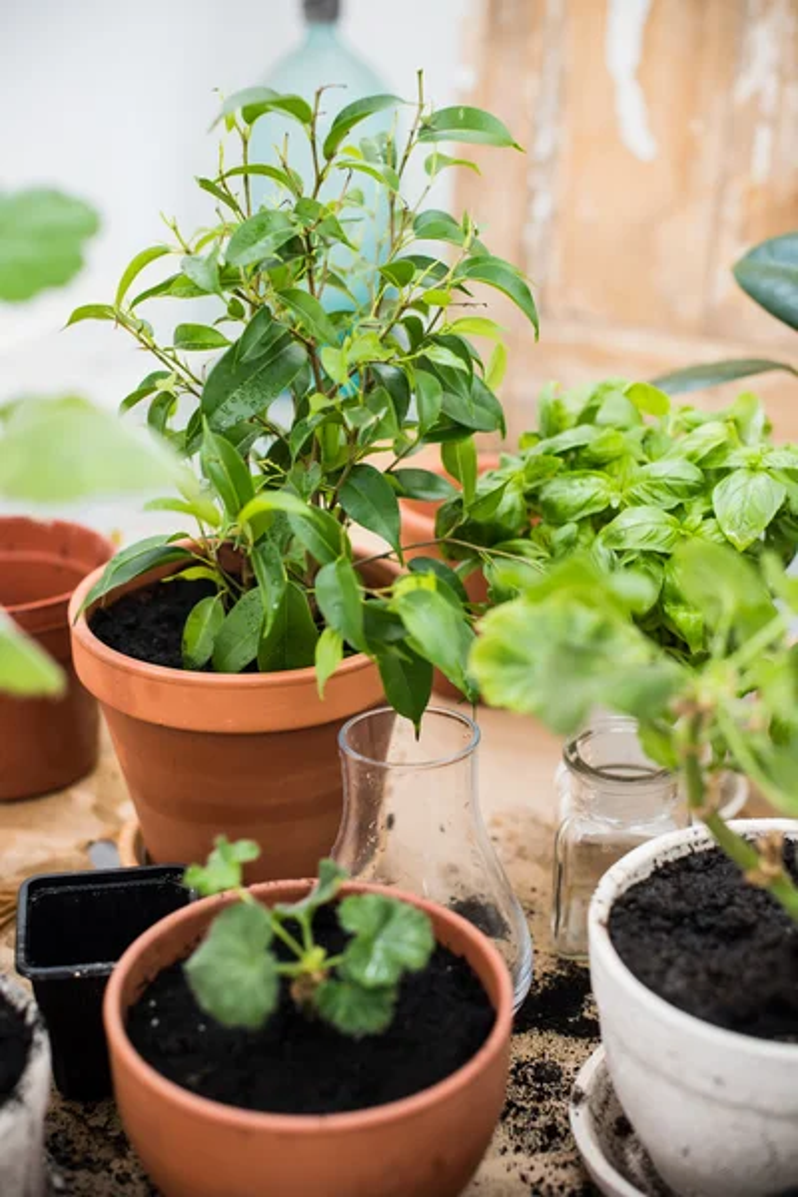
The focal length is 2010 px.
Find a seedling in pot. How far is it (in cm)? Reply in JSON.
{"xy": [322, 394], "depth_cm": 95.1}
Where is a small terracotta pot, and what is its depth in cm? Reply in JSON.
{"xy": [226, 749], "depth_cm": 99.5}
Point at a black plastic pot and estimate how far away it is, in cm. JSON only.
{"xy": [86, 956], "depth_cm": 96.0}
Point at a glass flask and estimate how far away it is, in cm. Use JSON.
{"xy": [425, 822], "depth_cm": 96.7}
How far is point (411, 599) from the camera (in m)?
0.87
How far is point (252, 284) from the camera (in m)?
0.96
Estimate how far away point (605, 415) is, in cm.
112.2
